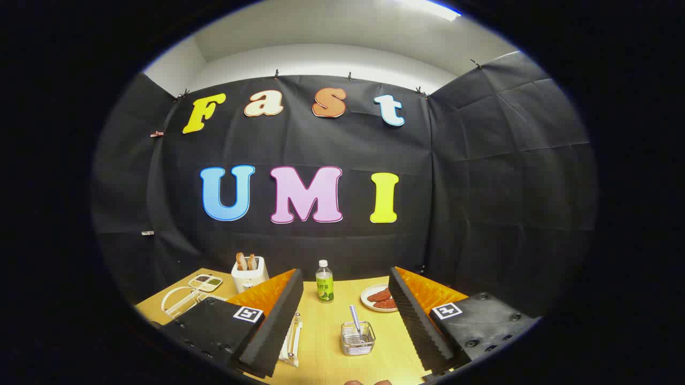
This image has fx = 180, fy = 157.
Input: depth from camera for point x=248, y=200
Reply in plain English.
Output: It's roughly 75.9 centimetres from the lens.
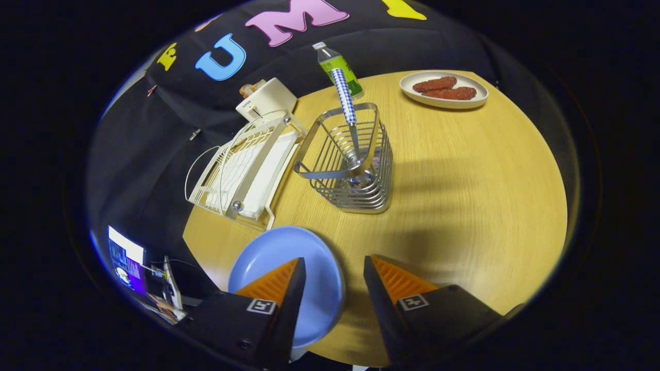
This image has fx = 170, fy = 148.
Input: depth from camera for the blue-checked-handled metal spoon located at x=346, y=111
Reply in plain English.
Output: It's roughly 15.6 centimetres from the lens.
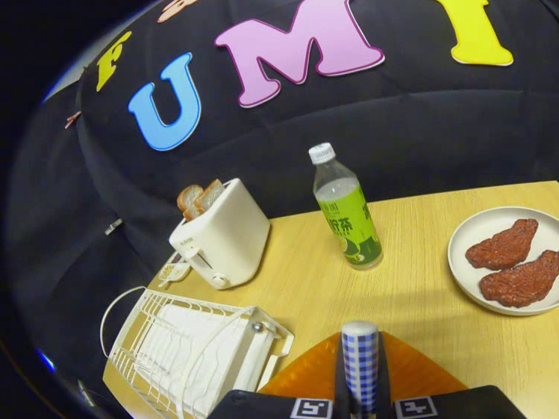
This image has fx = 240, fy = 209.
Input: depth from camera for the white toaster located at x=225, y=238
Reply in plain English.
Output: It's roughly 41.9 centimetres from the lens.
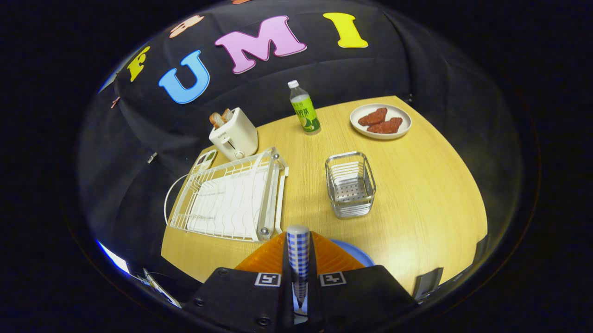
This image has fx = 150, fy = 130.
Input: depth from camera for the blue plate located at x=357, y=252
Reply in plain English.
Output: It's roughly 20.1 centimetres from the lens.
